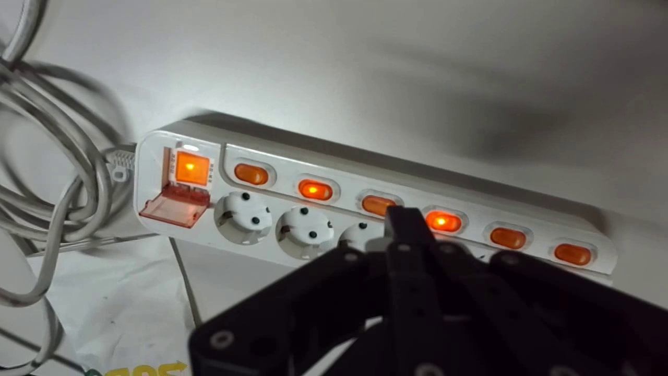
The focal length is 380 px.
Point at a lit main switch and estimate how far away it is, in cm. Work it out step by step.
Position in the image: (191, 168)
Endpoints: (175, 165), (208, 172)
Span in the image = √((208 − 175)² + (172 − 165)²) = 34 px
Actual span ≈ 2.2 cm
Distance from the camera = focal length × actual span ÷ span in the image = 380 × 2.2 ÷ 34 = 24.6 cm
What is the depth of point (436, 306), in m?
0.092
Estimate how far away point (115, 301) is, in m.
0.324
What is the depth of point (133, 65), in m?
0.264
